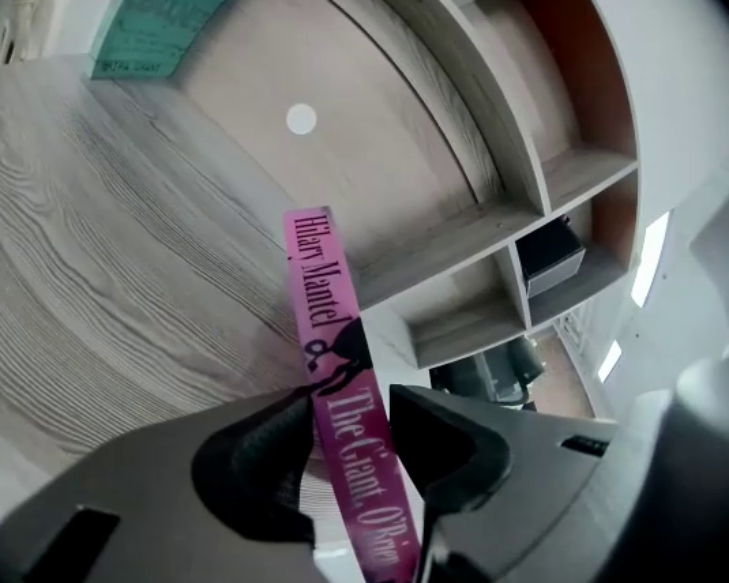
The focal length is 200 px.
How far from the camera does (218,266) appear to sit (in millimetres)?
181

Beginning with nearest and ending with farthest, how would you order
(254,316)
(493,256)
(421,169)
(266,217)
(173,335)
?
(173,335)
(254,316)
(266,217)
(421,169)
(493,256)

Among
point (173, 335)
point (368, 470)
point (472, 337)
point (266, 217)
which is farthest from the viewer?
point (472, 337)

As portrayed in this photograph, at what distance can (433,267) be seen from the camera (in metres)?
0.313

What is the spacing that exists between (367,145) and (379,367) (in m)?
0.377

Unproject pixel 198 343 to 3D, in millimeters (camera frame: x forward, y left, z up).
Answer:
(137, 135, -44)

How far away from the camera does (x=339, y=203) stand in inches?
14.31

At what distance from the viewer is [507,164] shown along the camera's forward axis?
0.800 feet

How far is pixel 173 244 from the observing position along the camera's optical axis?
145mm

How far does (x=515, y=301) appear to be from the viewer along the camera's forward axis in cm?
38.4

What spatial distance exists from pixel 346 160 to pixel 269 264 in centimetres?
22.0

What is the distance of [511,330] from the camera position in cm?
40.6

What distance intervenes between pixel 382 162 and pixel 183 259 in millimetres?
317

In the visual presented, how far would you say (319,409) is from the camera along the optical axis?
0.278 ft

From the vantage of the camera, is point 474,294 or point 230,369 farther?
point 474,294

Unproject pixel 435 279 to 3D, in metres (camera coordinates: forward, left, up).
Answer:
(0.304, -0.107, 0.017)

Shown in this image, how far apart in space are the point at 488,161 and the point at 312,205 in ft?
1.046

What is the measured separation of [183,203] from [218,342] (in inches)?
6.15

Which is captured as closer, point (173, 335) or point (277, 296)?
point (173, 335)

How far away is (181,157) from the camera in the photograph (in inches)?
6.90

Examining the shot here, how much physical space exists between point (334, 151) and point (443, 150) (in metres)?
0.180

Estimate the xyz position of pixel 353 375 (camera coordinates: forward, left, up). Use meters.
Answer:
(0.094, 0.005, -0.040)

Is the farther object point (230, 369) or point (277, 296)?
point (277, 296)
